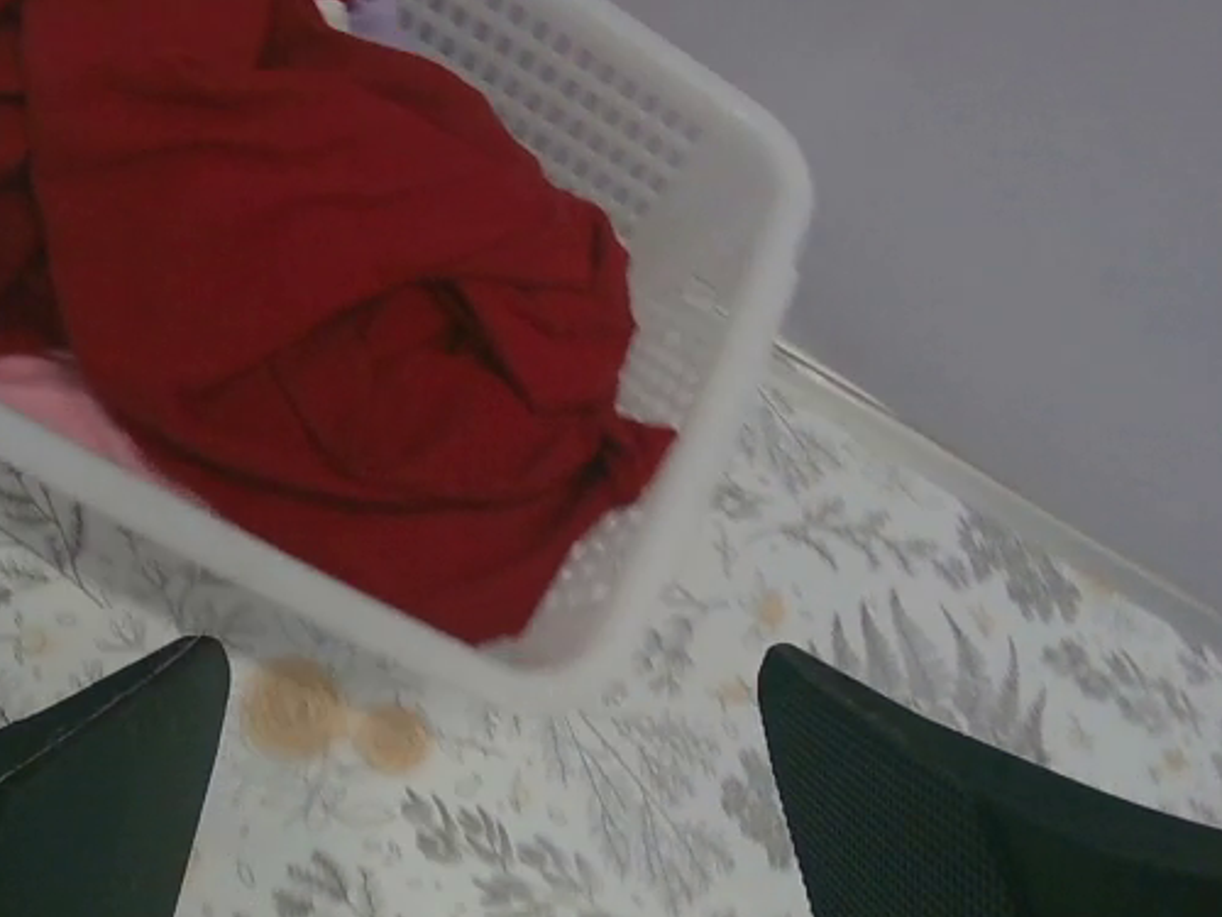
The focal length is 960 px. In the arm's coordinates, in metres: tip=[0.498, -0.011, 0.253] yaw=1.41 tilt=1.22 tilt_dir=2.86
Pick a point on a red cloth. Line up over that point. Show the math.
Red cloth: pixel (294, 248)
Where the gripper would land: (291, 783)
Offset right in the image ≈ -0.024 m
Offset up in the image ≈ 0.160 m
Image right, in the arm's axes = (cos(yaw), sin(yaw)) = (cos(1.41), sin(1.41)) = (0.160, 0.987)
Image up, in the arm's axes = (-sin(yaw), cos(yaw)) = (-0.987, 0.160)
Move = offset right · image right + offset up · image up = -0.024 · (0.160, 0.987) + 0.160 · (-0.987, 0.160) = (-0.162, 0.002) m
Target = tip + move = (0.498, -0.011) + (-0.162, 0.002) = (0.336, -0.009) m
Length of the move = √((-0.162)² + 0.002²) = 0.162 m
Lined up already (within 0.02 m)? 0.162 ≥ 0.02, so no
